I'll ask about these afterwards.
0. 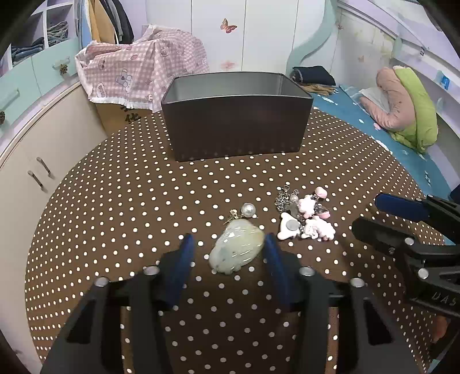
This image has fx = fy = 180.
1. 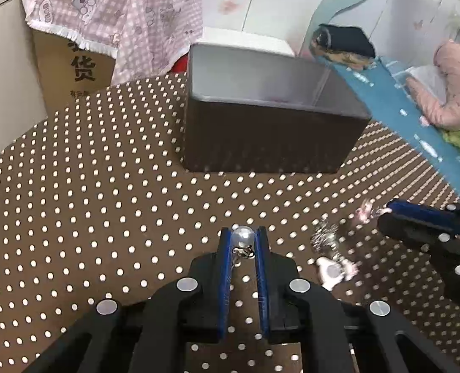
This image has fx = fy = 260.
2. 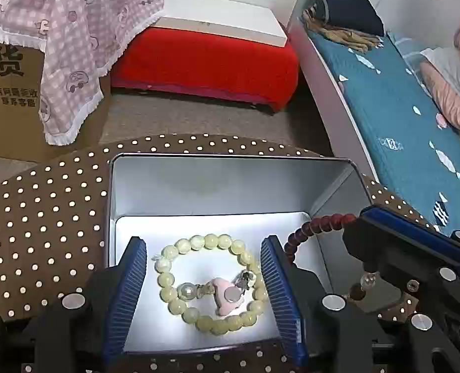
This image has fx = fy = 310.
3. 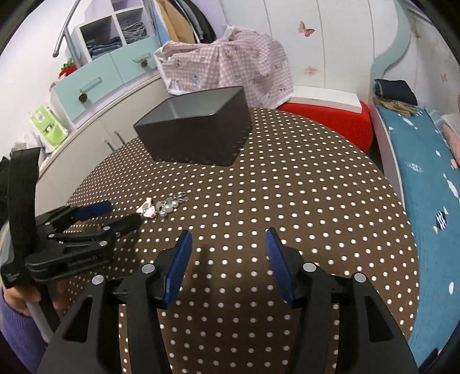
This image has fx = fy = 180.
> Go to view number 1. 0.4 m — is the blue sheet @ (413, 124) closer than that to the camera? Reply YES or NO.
NO
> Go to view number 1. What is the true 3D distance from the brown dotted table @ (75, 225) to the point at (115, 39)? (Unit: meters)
0.671 m
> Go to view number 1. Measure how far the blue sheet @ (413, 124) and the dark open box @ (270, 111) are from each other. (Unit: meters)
1.205 m
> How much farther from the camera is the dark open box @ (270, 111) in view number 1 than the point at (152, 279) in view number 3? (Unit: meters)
0.094 m
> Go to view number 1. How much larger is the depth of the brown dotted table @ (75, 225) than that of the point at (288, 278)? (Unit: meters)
0.075 m
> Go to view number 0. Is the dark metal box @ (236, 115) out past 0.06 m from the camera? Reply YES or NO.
YES
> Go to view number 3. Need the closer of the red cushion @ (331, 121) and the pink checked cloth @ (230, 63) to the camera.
The pink checked cloth
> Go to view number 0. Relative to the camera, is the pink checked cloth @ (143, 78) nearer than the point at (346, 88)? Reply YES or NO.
YES
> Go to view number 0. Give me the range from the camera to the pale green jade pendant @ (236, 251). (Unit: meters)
0.112 m
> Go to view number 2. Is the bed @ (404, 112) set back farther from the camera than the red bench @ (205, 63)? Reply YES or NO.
NO
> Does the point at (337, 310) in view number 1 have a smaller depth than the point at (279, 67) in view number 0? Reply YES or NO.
YES
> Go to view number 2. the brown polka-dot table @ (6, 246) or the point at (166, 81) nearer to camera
The brown polka-dot table @ (6, 246)
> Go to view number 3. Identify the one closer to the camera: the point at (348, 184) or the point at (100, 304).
The point at (100, 304)
